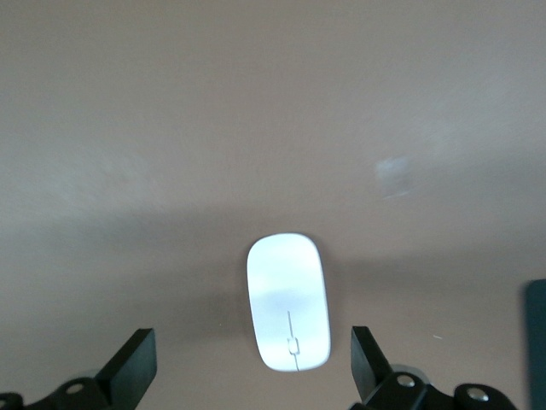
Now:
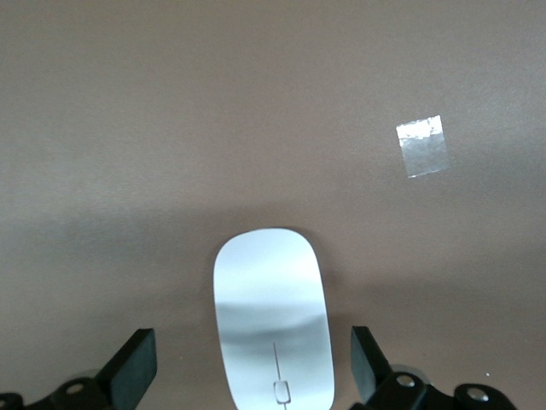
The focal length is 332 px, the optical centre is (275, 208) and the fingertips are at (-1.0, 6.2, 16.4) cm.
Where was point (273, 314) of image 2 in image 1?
[288, 292]
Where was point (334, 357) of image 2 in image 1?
[331, 319]
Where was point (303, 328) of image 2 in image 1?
[309, 301]
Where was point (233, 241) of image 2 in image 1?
[260, 242]
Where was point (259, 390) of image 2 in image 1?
[277, 345]
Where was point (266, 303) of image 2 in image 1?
[284, 284]
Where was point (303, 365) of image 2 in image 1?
[308, 326]
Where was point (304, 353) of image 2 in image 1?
[309, 317]
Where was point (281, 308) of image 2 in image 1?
[294, 288]
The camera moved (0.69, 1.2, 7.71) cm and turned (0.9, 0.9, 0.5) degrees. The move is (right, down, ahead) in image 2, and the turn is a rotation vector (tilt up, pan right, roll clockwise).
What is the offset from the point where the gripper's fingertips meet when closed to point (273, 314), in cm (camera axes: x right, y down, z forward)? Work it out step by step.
In image 1: (288, 292)
Lens distortion: small
With the camera's turn undone = (288, 292) rotated by (-0.9, -0.9, -0.5) degrees = (284, 297)
Parallax in y = 297 - 314 = -17 px
Pixels from centre = 297 - 208 = 89 px
Depth = (focal length * move down - pixels from centre * move ahead) / parallax = (332 * 1.2 - 89 * 7.71) / (-17) = (398.4 - 686.19) / (-17) = -287.79 / (-17) = 16.9 cm
Right of the camera = (x - centre x) * depth / focal length = (273 - 275) * 16.9 / 332 = -0.1 cm
Down from the camera = (y - centre y) * depth / focal length = (314 - 208) * 16.9 / 332 = 5.4 cm
From the fingertips = (right, down, depth) - fingertips = (-0.1, 5.4, 16.9) - (-1.0, 6.2, 16.4) = (0.9, -0.8, 0.5) cm
Between the fingers? maybe
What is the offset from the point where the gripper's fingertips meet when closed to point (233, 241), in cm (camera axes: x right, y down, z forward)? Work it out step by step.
In image 1: (260, 242)
Lens distortion: small
With the camera's turn undone = (260, 242) rotated by (-0.9, -0.9, -0.5) degrees = (255, 247)
Parallax in x = 255 - 233 = 22 px
Pixels from centre = 255 - 275 = -20 px
Depth = (focal length * move right - pixels from centre * move ahead) / parallax = (332 * 0.69 - (-20) * 7.71) / 22 = (229.08 - (-154.2)) / 22 = 383.28 / 22 = 17.4 cm
Right of the camera = (x - centre x) * depth / focal length = (233 - 275) * 17.4 / 332 = -2.2 cm
Down from the camera = (y - centre y) * depth / focal length = (241 - 208) * 17.4 / 332 = 1.7 cm
From the fingertips = (right, down, depth) - fingertips = (-2.2, 1.7, 17.4) - (-1.0, 6.2, 16.4) = (-1.2, -4.5, 1.0) cm
Between the fingers? no
